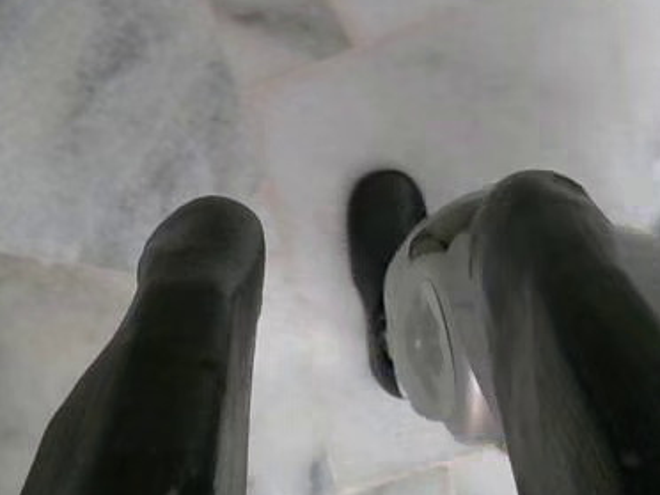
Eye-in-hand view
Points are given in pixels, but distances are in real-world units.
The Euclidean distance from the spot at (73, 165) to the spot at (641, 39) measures 49.4 cm.
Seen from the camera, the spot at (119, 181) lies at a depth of 59.1 cm.
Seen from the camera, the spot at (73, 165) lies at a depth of 58.7 cm.
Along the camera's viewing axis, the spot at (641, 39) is 60.4 cm out.
